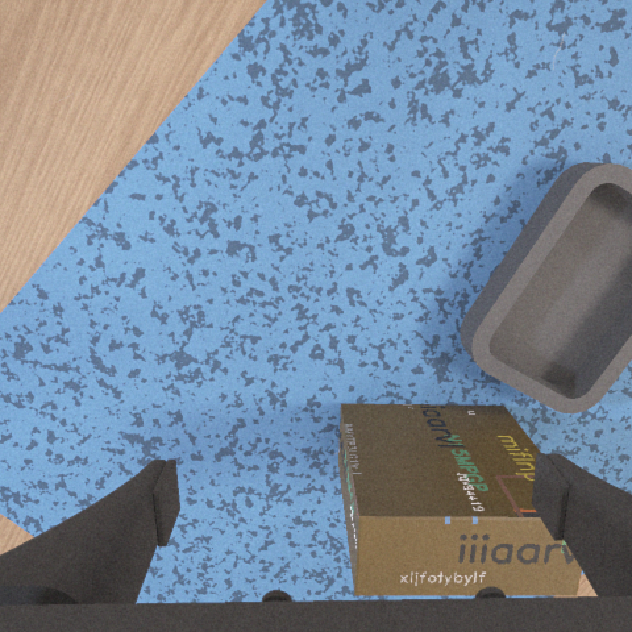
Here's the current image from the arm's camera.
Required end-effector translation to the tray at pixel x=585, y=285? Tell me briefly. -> Shift 118 millimetres right, 24 millimetres up and 128 millimetres forward.
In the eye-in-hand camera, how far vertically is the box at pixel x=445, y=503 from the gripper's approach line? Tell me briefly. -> Around 39 millimetres down, I think.
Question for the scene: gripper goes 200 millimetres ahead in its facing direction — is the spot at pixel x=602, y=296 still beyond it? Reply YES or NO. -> NO
